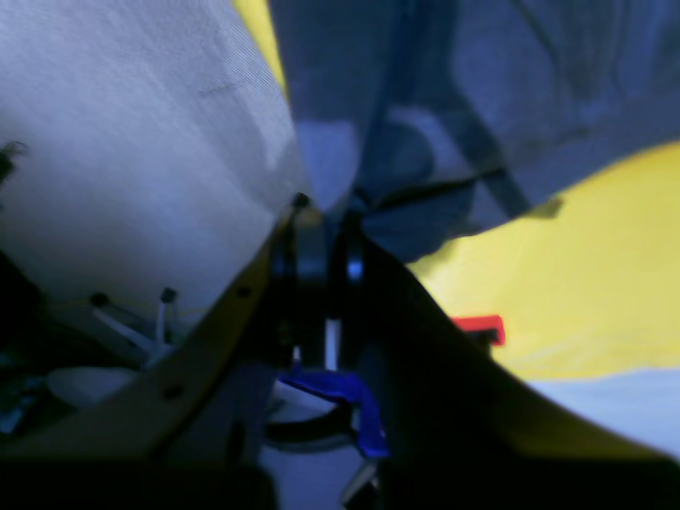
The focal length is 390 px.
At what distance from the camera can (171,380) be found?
59mm

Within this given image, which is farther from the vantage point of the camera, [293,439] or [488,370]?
[293,439]

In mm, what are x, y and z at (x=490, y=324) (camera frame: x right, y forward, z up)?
(100, 263, -46)

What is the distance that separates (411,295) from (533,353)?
0.825 feet

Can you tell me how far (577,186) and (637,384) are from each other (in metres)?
0.242

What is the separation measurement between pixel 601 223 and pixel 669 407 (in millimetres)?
267

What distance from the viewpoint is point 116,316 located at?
161.9 cm

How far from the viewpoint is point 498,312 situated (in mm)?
256

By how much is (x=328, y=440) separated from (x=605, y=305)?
187 millimetres

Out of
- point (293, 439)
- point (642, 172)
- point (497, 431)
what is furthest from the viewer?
point (293, 439)

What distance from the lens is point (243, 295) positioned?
0.275 ft

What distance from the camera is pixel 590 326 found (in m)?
0.259

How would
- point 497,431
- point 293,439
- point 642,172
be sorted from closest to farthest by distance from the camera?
1. point 497,431
2. point 642,172
3. point 293,439

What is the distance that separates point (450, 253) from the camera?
220 mm

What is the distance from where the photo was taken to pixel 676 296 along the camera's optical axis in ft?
0.736

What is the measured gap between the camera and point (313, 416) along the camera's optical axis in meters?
0.244

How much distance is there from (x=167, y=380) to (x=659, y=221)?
0.218 meters

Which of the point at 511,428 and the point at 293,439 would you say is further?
the point at 293,439

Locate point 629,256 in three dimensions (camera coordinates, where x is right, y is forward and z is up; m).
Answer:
(0.148, 0.204, -0.001)

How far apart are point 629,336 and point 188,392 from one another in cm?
29.9

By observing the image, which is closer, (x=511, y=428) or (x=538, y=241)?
(x=511, y=428)

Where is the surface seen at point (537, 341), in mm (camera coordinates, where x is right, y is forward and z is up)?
(139, 279, -61)

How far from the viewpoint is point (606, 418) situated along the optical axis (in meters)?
0.376
